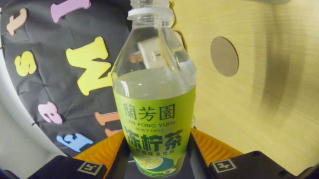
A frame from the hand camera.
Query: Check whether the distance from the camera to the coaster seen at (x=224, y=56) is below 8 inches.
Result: No
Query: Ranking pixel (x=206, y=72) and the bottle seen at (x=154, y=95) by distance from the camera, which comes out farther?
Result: Pixel (x=206, y=72)
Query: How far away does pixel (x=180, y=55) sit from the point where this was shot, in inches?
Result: Approximately 3.3 inches
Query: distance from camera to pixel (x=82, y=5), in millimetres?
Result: Approximately 553 millimetres
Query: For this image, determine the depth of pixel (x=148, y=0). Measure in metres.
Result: Approximately 0.079 metres
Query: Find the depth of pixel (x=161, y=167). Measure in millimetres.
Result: Approximately 112 millimetres
